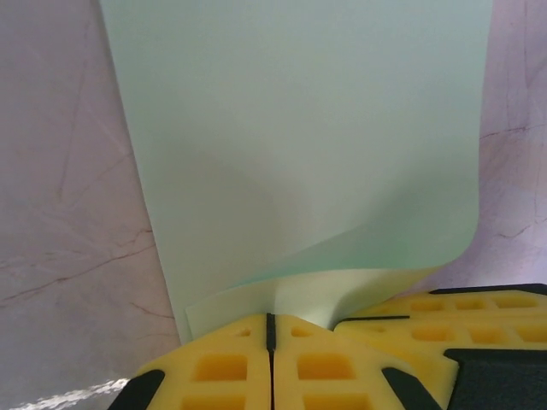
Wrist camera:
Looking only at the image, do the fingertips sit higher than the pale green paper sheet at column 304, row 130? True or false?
False.

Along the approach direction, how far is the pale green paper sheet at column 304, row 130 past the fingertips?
Close to 9 mm.

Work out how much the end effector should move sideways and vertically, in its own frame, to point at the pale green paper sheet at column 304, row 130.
The gripper should go 7 mm right and 54 mm up.

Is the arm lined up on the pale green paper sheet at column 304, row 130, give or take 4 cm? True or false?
False.

